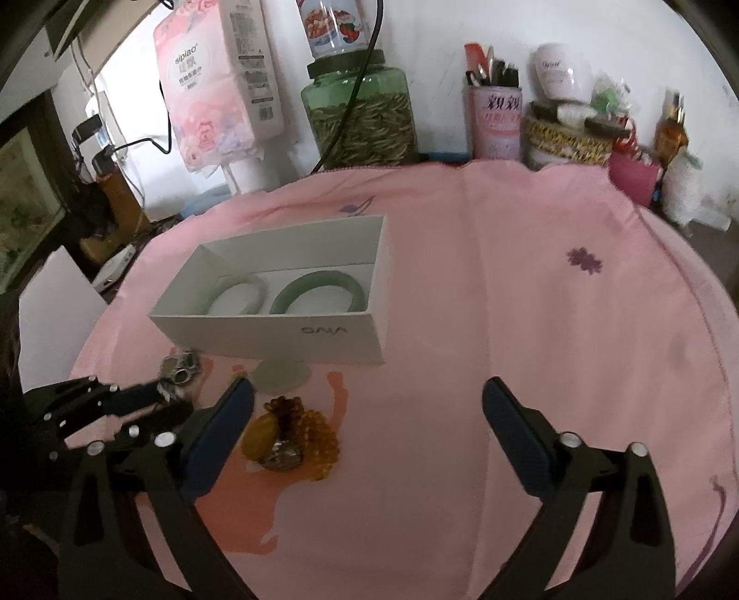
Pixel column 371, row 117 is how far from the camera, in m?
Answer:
0.239 metres.
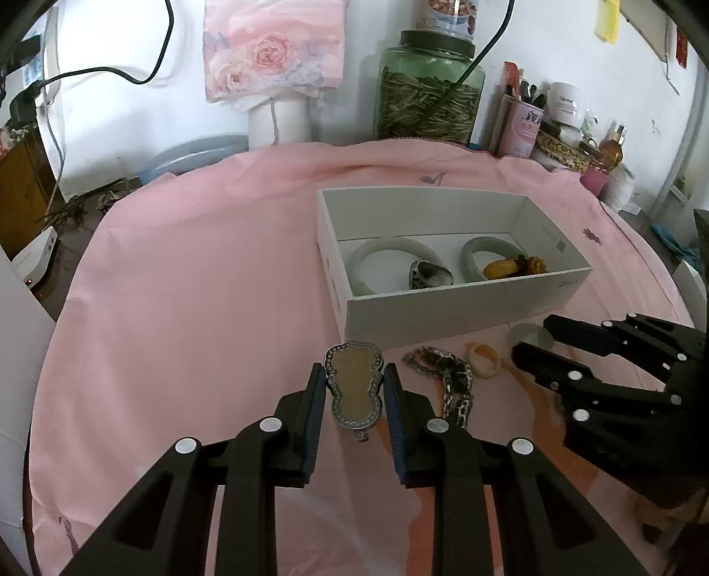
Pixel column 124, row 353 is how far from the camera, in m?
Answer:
0.132 metres.
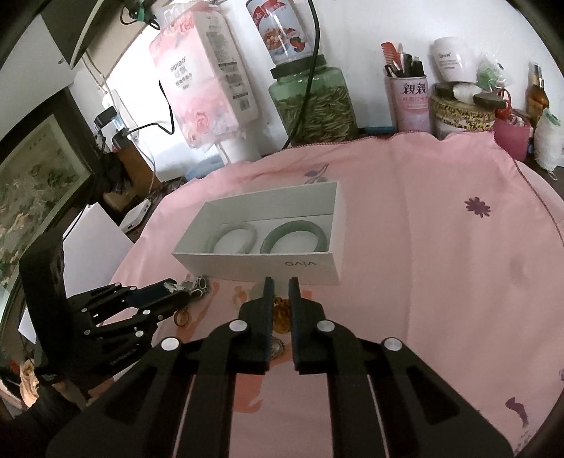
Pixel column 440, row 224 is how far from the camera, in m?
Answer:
0.175 metres.
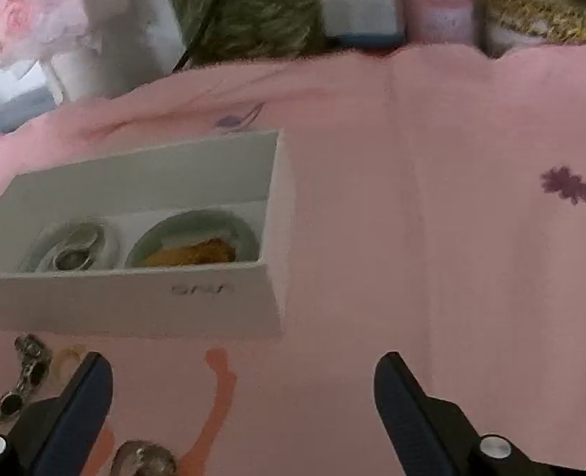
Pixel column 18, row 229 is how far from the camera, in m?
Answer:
0.245 metres.
